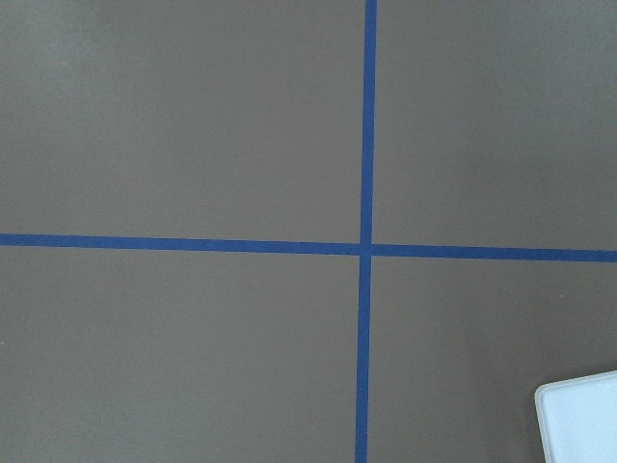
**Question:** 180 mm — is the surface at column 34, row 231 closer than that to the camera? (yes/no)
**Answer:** No.

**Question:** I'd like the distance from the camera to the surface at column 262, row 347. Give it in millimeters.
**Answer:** 381 mm.

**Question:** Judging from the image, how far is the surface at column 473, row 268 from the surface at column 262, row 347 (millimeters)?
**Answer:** 192 mm.

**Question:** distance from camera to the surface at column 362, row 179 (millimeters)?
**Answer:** 387 mm.

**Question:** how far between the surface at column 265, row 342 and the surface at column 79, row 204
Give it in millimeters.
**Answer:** 200 mm.

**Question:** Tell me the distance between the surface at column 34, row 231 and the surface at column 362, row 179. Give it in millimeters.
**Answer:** 286 mm.

